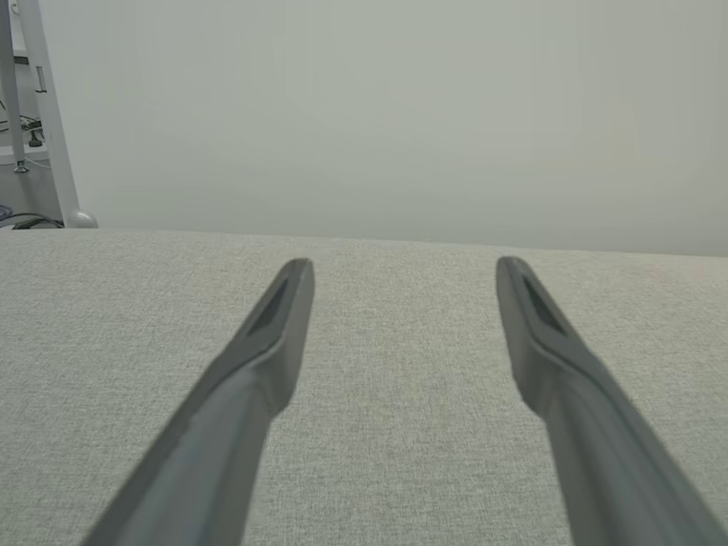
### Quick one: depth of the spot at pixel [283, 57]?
59.6 centimetres

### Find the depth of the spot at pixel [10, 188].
134.2 centimetres

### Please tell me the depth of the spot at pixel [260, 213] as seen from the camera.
72.5 centimetres

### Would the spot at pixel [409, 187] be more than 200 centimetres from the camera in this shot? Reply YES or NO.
NO

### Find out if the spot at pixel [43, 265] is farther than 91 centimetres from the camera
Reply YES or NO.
NO

